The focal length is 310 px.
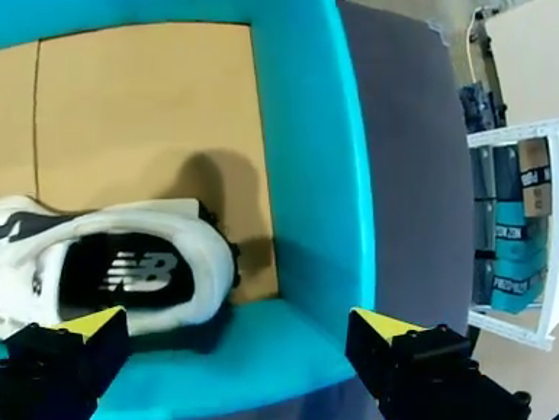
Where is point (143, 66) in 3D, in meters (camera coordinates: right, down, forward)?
(-0.118, -0.129, 0.231)

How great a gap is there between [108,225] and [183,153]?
115 millimetres

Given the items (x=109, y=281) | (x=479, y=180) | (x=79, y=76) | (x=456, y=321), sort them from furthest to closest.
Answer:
(x=479, y=180) > (x=456, y=321) > (x=79, y=76) > (x=109, y=281)

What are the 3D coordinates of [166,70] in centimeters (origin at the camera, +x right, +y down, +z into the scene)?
(-9.8, -12.5, 23.8)

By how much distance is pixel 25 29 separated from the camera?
0.546 ft

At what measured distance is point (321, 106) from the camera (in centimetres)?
17.1

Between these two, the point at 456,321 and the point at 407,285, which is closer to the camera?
the point at 407,285

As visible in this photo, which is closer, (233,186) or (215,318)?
(215,318)

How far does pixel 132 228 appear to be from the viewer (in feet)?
0.510

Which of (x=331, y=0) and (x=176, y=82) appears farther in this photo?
(x=176, y=82)

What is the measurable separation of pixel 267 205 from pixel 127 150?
0.438 ft

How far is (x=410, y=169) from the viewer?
339 millimetres

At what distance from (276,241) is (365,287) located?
0.422 feet

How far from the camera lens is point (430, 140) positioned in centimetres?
35.2

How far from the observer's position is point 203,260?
5.57 inches

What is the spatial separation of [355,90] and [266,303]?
0.647 feet

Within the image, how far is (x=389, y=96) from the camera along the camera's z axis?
328 mm

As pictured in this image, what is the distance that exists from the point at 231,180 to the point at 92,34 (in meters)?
0.197

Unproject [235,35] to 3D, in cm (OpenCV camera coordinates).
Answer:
(-3.8, -16.8, 25.8)

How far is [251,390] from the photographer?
140 mm

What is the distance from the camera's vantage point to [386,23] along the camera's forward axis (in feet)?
1.083

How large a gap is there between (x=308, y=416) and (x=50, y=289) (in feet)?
1.045

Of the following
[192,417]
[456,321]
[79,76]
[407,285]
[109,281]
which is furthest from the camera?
[456,321]
